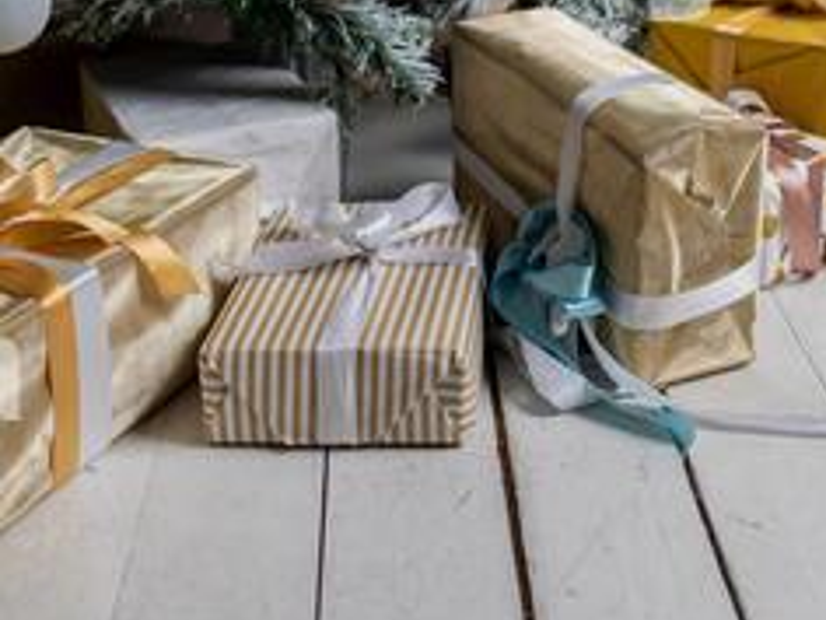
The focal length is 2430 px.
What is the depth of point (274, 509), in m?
1.787
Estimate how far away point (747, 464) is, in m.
1.846
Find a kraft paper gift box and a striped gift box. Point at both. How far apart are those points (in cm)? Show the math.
Kraft paper gift box: pixel (624, 180), depth ~ 190.1 cm
Striped gift box: pixel (351, 352), depth ~ 183.0 cm
Offset in the image plane ~ 24.2 cm
Depth offset = 190.1 - 183.0 = 7.1 cm
Distance = sqrt(offset in the image plane**2 + depth offset**2) = sqrt(24.2**2 + 7.1**2) = 25.2 cm
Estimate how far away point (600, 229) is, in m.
1.941
